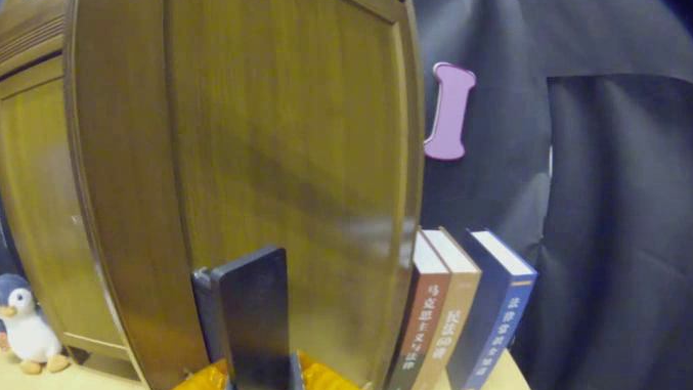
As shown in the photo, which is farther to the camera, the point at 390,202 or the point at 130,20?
the point at 390,202

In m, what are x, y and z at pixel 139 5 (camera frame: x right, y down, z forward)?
(-0.074, -0.092, 0.092)

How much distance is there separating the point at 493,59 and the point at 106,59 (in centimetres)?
102.4

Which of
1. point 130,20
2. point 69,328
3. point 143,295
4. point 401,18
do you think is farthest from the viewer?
point 69,328

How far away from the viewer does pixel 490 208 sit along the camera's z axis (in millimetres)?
949

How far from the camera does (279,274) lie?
4.71 inches

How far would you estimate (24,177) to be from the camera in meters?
0.274

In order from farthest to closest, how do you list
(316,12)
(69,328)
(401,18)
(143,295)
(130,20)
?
(69,328) → (401,18) → (316,12) → (143,295) → (130,20)

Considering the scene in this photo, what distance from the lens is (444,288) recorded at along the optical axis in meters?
0.388

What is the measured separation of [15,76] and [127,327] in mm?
432

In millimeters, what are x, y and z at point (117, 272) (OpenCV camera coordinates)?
(-90, 34, 103)

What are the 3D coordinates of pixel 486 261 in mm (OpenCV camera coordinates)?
(212, 101, 445)

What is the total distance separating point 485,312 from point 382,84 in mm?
372

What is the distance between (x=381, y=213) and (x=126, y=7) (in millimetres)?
257

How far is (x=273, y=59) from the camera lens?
0.164 m

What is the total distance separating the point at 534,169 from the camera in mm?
920

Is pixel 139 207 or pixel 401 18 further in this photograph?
pixel 401 18

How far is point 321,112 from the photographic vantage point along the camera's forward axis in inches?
8.08

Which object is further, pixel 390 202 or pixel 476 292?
pixel 476 292

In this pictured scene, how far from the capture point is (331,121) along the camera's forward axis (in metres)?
0.215

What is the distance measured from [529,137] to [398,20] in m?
0.822

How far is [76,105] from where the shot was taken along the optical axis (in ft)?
0.272
